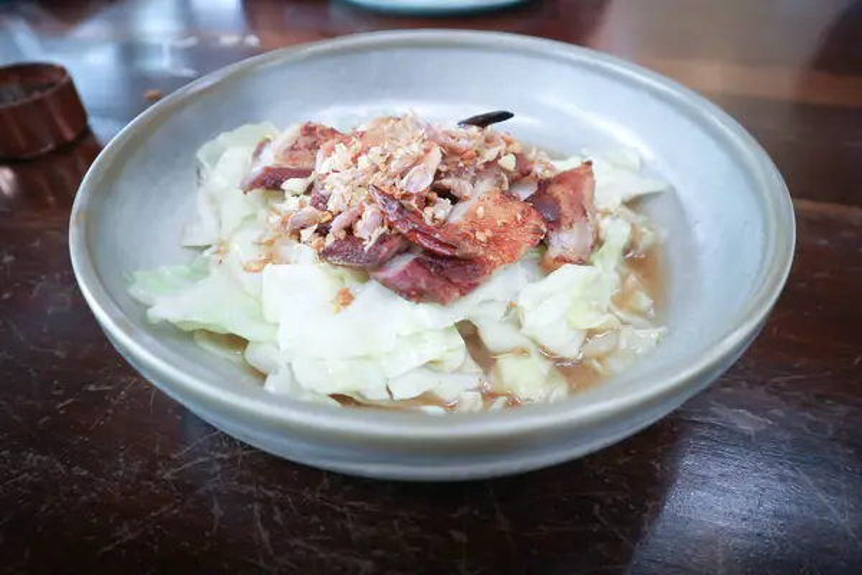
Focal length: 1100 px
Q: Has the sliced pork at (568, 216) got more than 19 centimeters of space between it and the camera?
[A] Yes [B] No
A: [A]
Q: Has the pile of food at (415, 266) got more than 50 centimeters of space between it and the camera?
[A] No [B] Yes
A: [A]
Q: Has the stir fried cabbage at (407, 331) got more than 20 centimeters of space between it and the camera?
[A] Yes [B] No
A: [A]
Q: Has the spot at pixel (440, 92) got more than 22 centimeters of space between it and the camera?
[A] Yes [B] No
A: [A]
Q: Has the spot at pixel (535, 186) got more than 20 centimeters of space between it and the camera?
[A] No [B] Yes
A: [B]
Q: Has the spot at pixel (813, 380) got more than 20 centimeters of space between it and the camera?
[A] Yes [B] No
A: [A]
